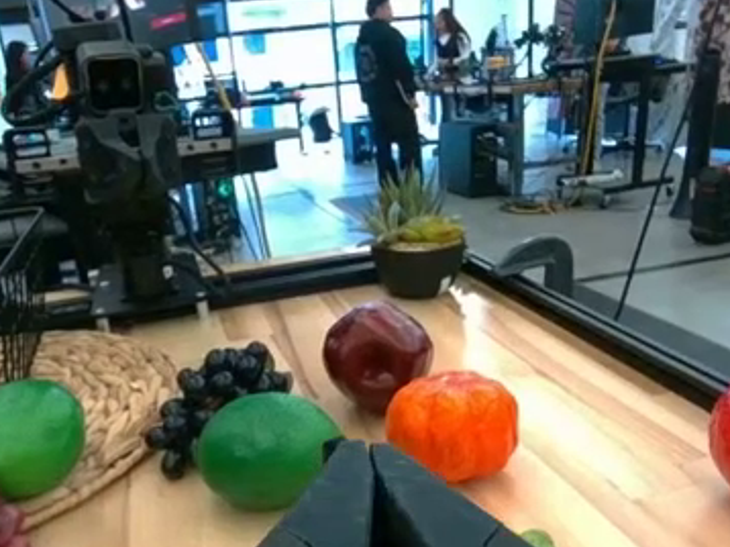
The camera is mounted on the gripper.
To swap the lime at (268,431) and the dark red apple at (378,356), which way should someone at the camera slide the lime, left or right?
[A] right
[B] left
[A] right
Is this statement true or false: the dark red apple is not to the left of the lime?
[A] false
[B] true
[B] true
